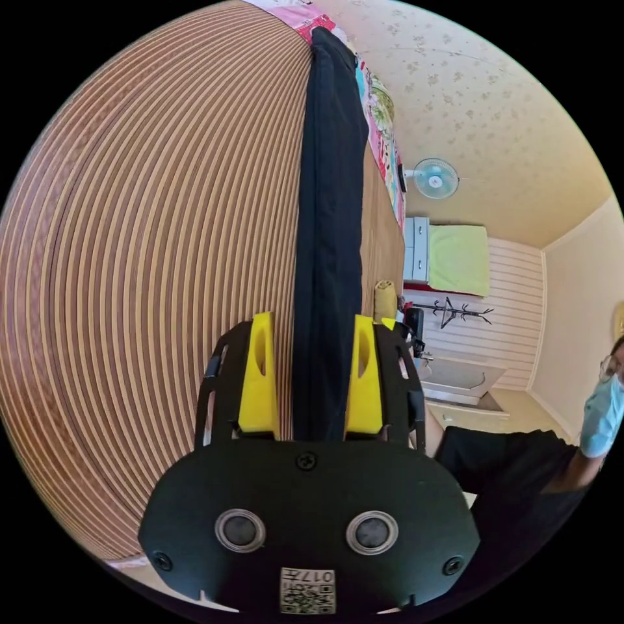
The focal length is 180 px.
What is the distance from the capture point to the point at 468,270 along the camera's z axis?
208.2cm

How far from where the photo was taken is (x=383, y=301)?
2.030 ft

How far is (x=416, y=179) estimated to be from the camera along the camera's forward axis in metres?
1.193

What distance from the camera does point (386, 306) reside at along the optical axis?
619mm

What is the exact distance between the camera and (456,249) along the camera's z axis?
2.150 m

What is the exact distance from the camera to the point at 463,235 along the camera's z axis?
2054 millimetres

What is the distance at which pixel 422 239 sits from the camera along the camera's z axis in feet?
7.449

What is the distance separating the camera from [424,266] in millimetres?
2288
